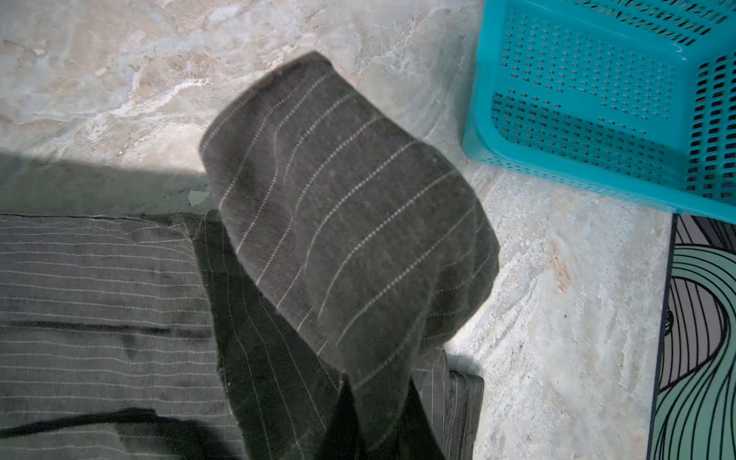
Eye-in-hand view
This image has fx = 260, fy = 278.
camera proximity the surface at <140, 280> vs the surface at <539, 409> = the surface at <140, 280>
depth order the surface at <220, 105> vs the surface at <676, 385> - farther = the surface at <676, 385>
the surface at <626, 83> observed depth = 33 centimetres
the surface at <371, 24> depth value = 29 centimetres
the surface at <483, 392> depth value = 28 centimetres
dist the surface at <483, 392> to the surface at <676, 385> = 27 centimetres
